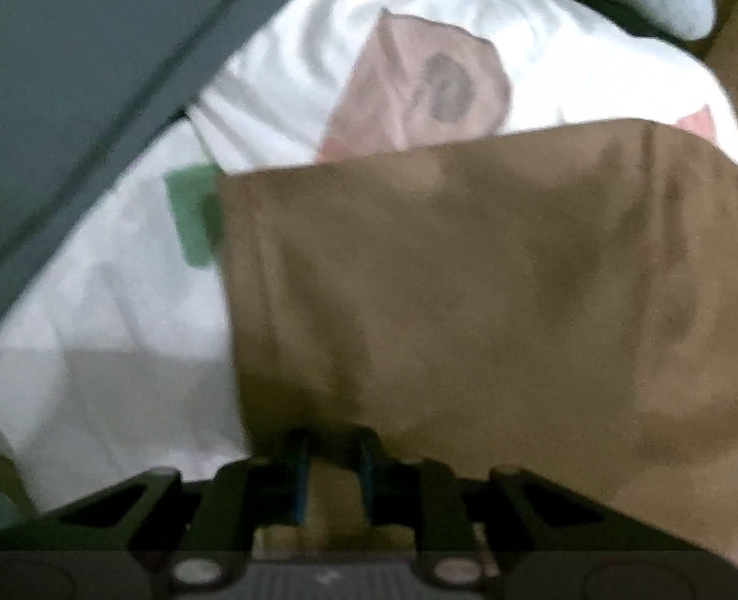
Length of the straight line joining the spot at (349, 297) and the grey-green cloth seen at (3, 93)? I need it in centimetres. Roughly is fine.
It's about 16 cm.
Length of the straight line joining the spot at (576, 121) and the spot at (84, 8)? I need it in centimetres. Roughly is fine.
It's about 22 cm.
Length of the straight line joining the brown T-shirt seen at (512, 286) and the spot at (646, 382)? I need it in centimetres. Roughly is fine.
It's about 8 cm.
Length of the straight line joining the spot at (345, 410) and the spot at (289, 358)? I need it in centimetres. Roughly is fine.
It's about 3 cm.
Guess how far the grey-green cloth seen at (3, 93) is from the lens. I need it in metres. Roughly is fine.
The camera is 0.11 m from the grey-green cloth seen at (3, 93).
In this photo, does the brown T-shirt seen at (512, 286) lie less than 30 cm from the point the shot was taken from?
yes
